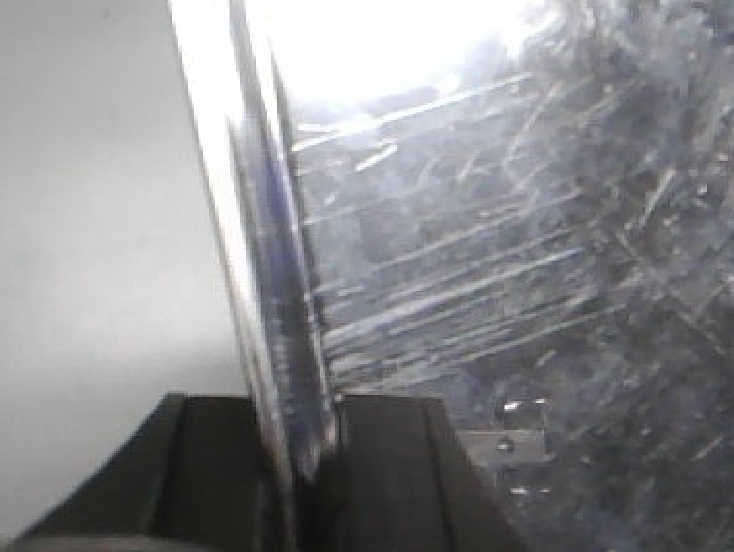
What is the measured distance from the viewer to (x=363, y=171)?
0.521 ft

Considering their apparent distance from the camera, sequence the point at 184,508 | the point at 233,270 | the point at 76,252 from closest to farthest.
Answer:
the point at 184,508, the point at 233,270, the point at 76,252

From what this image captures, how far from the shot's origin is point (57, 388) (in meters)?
1.062

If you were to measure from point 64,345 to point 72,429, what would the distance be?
9.7cm

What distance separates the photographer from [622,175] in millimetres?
169

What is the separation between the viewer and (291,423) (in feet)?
0.362

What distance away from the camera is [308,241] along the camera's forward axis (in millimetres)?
159

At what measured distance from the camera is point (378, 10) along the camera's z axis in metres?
0.155

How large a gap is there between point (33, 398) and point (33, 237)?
0.184 meters

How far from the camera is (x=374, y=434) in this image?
0.107 m

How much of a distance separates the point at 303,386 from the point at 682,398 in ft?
0.295

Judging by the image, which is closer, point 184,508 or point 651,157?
point 184,508

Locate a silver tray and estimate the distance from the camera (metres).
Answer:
[616,417], 0.178 metres

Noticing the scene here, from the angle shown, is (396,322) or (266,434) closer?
(266,434)

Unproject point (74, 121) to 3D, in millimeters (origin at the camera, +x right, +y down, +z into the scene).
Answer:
(-316, -168, 1010)

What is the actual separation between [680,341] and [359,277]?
60mm

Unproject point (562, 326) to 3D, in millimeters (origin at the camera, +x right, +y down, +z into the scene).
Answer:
(34, 9, 174)

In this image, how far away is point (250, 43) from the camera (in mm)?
151
